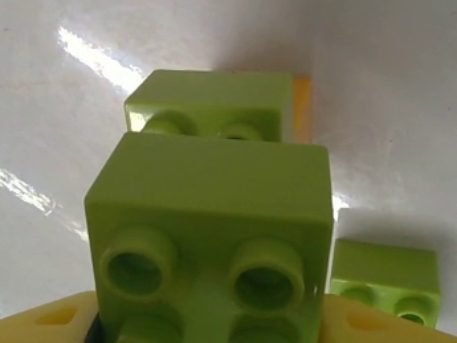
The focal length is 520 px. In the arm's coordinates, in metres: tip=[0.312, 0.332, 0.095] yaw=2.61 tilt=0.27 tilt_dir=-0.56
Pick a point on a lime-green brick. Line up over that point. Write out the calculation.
Lime-green brick: pixel (209, 261)
Where the gripper would land: (211, 314)
Error right in the image ≈ 0.003 m
Error up in the image ≈ 0.025 m
Image right, in the arm's axes = (cos(yaw), sin(yaw)) = (cos(2.61), sin(2.61)) = (-0.862, 0.507)
Image up, in the arm's axes = (-sin(yaw), cos(yaw)) = (-0.507, -0.862)
Move = error right * image right + error up * image up = 0.003 * (-0.862, 0.507) + 0.025 * (-0.507, -0.862) = (-0.015, -0.020) m
Goal = tip + move = (0.312, 0.332) + (-0.015, -0.020) = (0.297, 0.312) m
Length of the move = sqrt((-0.015)^2 + (-0.020)^2) = 0.025 m
Lined up before moving (within 0.02 m)? 0.025 >= 0.02, so no
